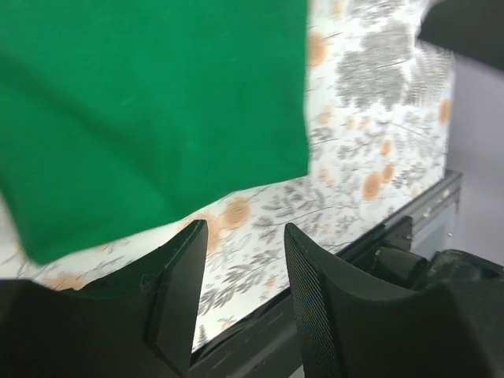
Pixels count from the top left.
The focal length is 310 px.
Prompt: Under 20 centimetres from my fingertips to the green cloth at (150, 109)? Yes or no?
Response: Yes

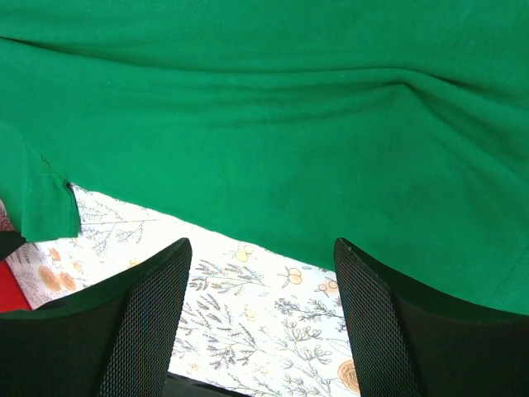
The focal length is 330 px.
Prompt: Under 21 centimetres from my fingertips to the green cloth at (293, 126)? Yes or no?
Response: Yes

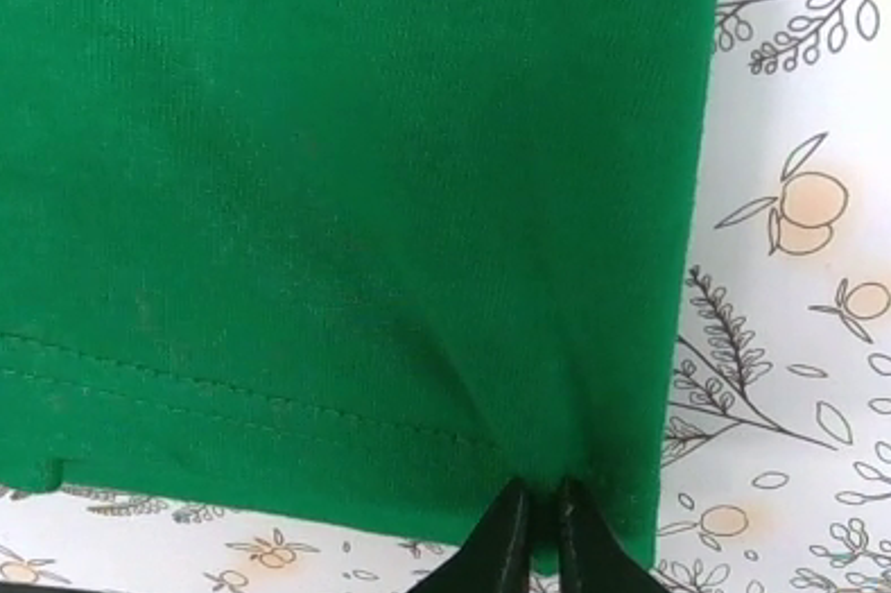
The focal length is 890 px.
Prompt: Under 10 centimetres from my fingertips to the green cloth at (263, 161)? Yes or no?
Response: Yes

